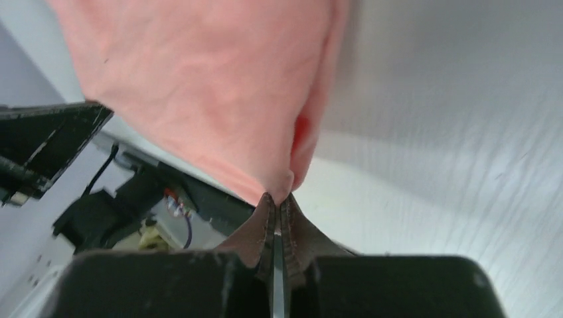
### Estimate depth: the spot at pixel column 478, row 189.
It's roughly 0.128 m from the lens.

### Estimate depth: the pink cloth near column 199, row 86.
It's roughly 0.169 m from the lens.

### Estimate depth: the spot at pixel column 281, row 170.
It's roughly 0.141 m from the lens.

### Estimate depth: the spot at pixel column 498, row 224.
It's roughly 0.134 m from the lens.

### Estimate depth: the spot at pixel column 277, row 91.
It's roughly 0.139 m from the lens.

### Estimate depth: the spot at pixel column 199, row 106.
It's roughly 0.176 m from the lens.

